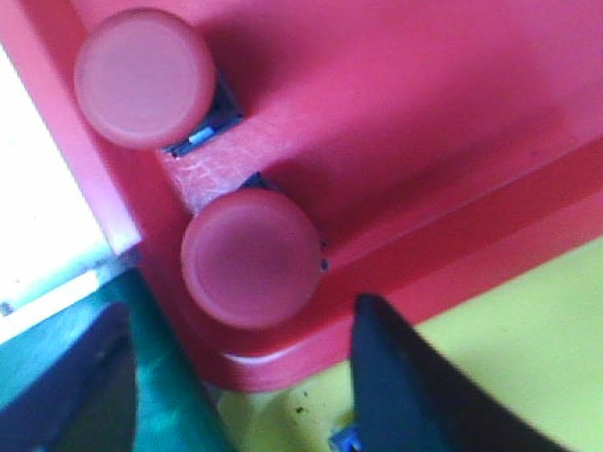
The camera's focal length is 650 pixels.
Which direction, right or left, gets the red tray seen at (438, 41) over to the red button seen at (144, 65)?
left
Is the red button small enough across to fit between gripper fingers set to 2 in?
yes
